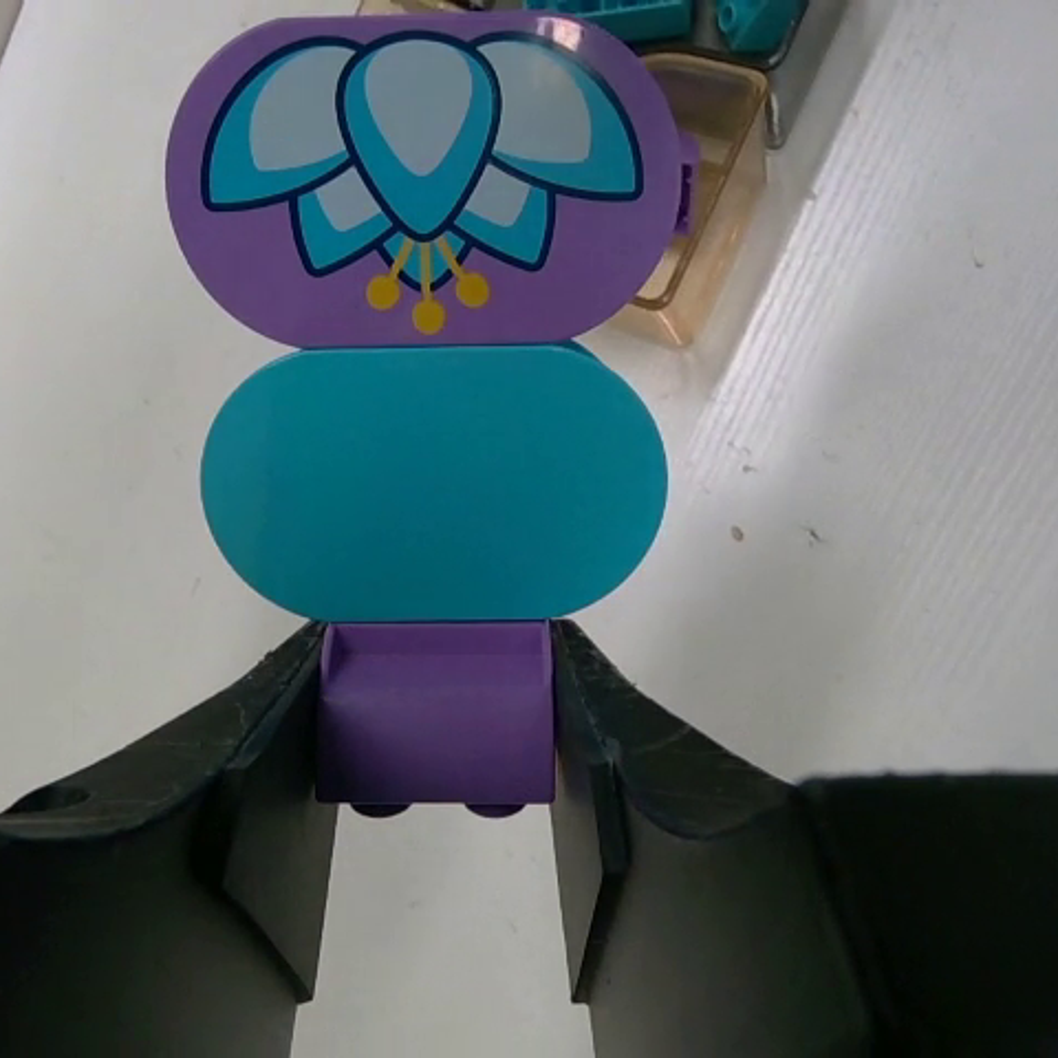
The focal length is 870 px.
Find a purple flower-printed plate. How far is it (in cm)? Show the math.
Location: (437, 177)
Opposite edges: (168, 186), (679, 175)
Size in pixels = √((679 - 168)² + (186 - 175)²) = 511 px
Actual size ≈ 6.2 cm
Depth = focal length · actual size / size in pixels = 870 · 6.2 / 511 = 10.6 cm
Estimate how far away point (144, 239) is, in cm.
44.1
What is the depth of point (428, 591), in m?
0.121
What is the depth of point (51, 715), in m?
0.446
